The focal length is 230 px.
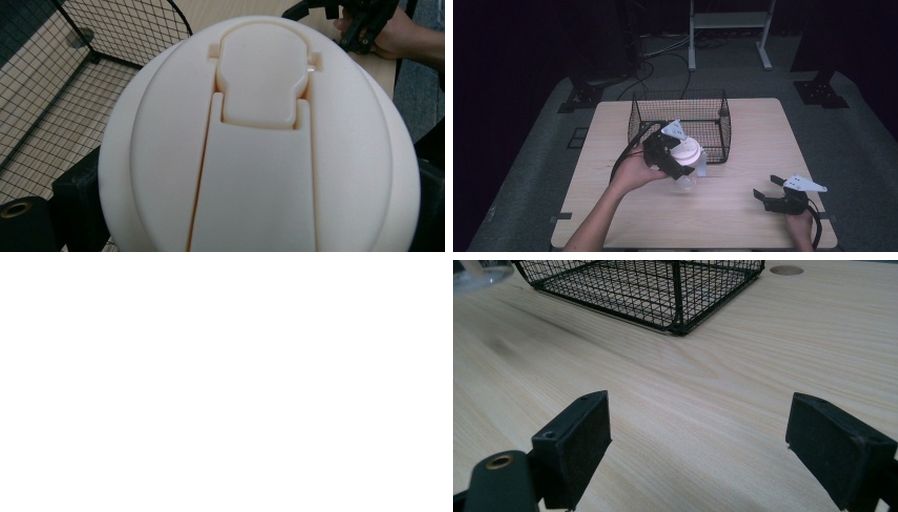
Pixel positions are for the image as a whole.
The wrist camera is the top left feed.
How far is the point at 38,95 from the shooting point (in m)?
0.358

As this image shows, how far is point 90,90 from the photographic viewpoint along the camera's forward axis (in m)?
0.357

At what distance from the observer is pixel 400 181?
0.205 feet

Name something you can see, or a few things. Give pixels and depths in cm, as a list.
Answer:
- lid (263, 142): 5.9 cm
- flip cap (263, 79): 6.7 cm

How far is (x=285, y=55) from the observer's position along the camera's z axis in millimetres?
70

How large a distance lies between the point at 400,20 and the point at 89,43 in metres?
0.480

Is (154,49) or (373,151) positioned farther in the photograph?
(154,49)

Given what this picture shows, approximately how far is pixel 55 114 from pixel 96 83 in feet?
0.244

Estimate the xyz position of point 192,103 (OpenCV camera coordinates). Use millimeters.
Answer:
(-9, -7, 66)

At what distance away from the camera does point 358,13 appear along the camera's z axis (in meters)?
0.278

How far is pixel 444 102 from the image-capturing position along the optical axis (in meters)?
0.965

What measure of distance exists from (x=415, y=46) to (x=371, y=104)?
13.80 inches

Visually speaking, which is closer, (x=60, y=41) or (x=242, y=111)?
(x=242, y=111)

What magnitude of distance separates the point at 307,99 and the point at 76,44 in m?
0.457

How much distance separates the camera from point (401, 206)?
0.060m

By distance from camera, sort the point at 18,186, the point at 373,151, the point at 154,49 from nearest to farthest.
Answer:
the point at 373,151 < the point at 18,186 < the point at 154,49

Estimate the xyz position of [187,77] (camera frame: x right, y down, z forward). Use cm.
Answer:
(-1.1, -1.5, 7.0)

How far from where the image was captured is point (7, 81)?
37.0cm
